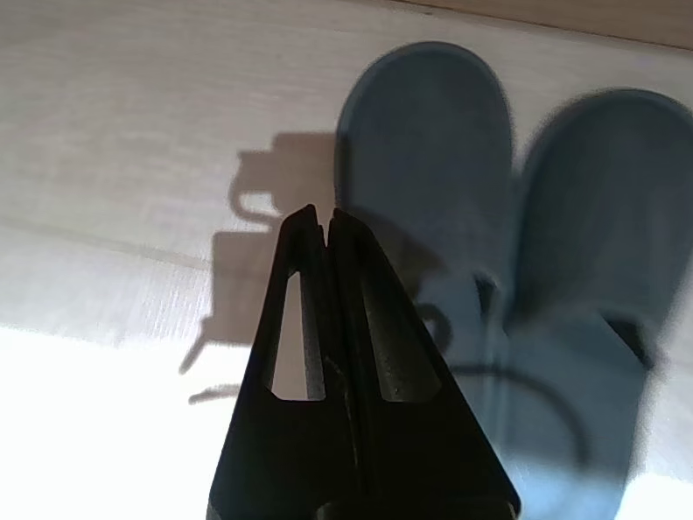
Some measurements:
The spot at pixel x=381, y=24 appears at a camera distance of 36 cm.
Relative to the camera, the spot at pixel x=687, y=434 sits at a depth of 36 cm.
The distance from the camera to the spot at pixel x=465, y=35 is 37 cm.
distance from the spot at pixel x=4, y=432 to the spot at pixel x=687, y=434 is roughly 43 cm
From the lens, the spot at pixel x=30, y=164 is about 36 cm away.
